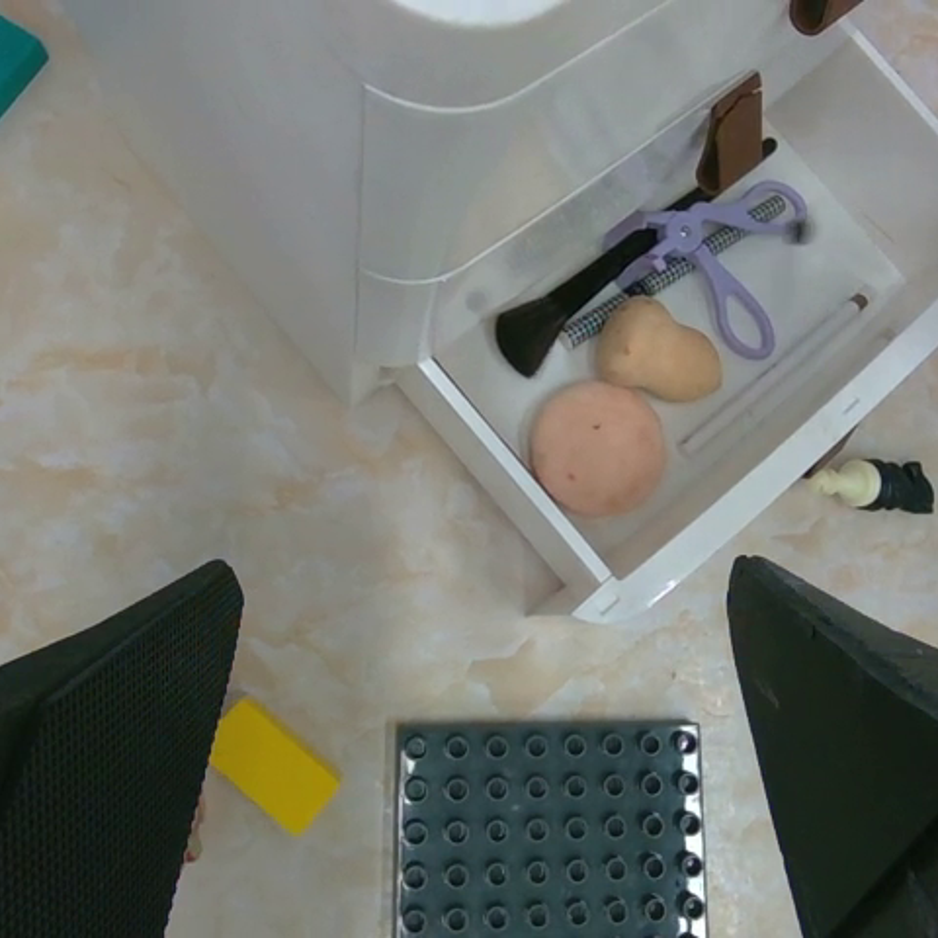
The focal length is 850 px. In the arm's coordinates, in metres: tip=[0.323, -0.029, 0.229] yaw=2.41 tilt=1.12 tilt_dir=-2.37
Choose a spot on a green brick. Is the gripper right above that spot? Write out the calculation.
Green brick: at (0, 57)
Spot straight below the gripper: (407, 635)
Gap right in the image ≈ -0.181 m
Gap up in the image ≈ 0.237 m
Image right, in the arm's axes = (cos(yaw), sin(yaw)) = (cos(2.41), sin(2.41)) = (-0.744, 0.668)
Image up, in the arm's axes = (-sin(yaw), cos(yaw)) = (-0.668, -0.744)
Move = gap right · image right + gap up · image up = -0.181 · (-0.744, 0.668) + 0.237 · (-0.668, -0.744) = (-0.024, -0.297) m
Target = tip + move = (0.323, -0.029) + (-0.024, -0.297) = (0.299, -0.326) m
Length of the move = √((-0.024)² + (-0.297)²) = 0.298 m
Lined up (within 0.02 m)? 0.298 ≥ 0.02, so no
